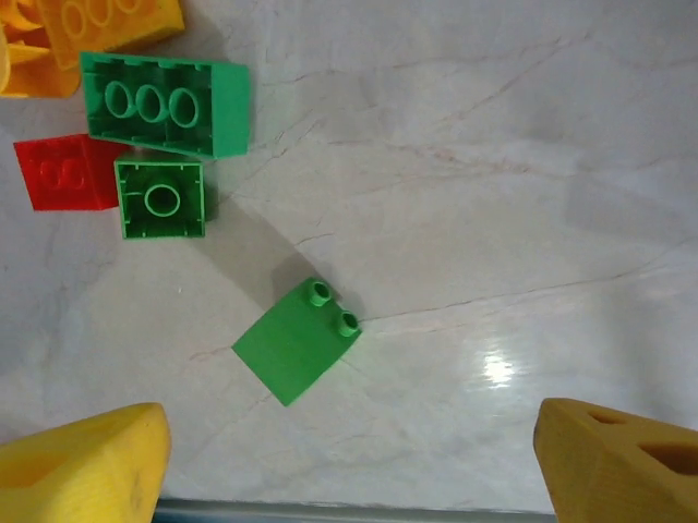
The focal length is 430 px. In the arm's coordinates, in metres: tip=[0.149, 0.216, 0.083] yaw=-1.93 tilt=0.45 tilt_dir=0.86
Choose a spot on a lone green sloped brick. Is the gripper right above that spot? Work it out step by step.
Lone green sloped brick: pixel (295, 349)
Spot straight below the gripper: (433, 301)
Offset right in the picture ≈ -0.044 m
Offset up in the picture ≈ -0.016 m
Picture right, in the arm's axes = (cos(yaw), sin(yaw)) = (cos(-1.93), sin(-1.93)) = (-0.352, -0.936)
Picture up, in the arm's axes = (-sin(yaw), cos(yaw)) = (0.936, -0.352)
Move = offset right * picture right + offset up * picture up = -0.044 * (-0.352, -0.936) + (-0.016) * (0.936, -0.352) = (0.001, 0.047) m
Goal = tip + move = (0.149, 0.216) + (0.001, 0.047) = (0.150, 0.263) m
Length of the move = sqrt(0.001^2 + 0.047^2) = 0.047 m
Lined up (within 0.02 m)? 0.047 >= 0.02, so no
